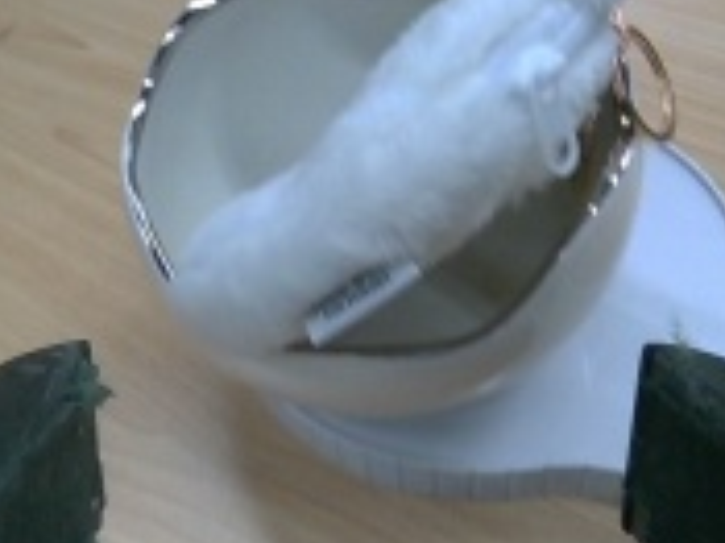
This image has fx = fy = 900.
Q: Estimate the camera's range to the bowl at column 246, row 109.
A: 0.280 m
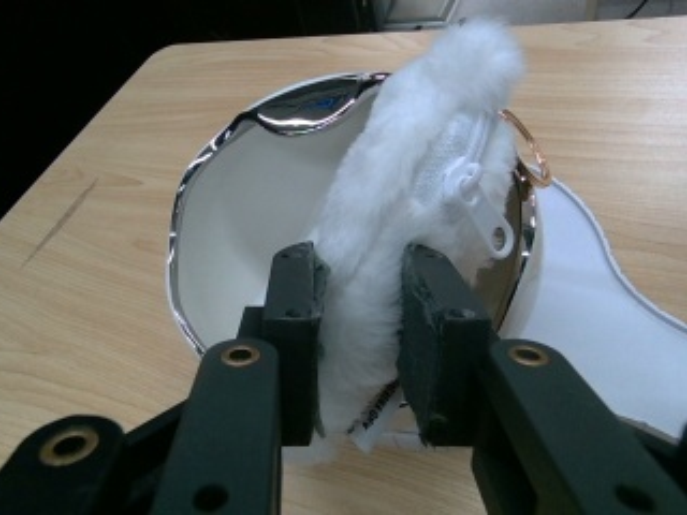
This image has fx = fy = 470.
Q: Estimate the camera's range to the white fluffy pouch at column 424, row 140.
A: 0.107 m
